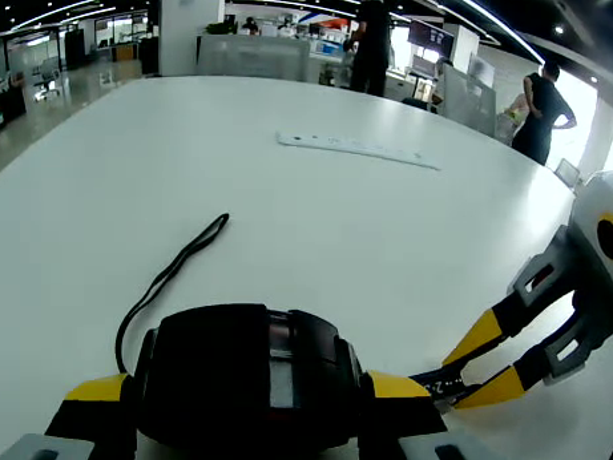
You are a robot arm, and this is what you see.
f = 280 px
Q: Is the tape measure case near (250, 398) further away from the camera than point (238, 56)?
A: No
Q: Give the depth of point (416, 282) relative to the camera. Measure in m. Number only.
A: 0.23
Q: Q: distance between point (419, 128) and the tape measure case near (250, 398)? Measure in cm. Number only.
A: 75
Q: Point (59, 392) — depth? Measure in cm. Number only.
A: 9
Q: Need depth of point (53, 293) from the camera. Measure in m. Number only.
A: 0.14
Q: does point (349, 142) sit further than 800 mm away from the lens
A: No
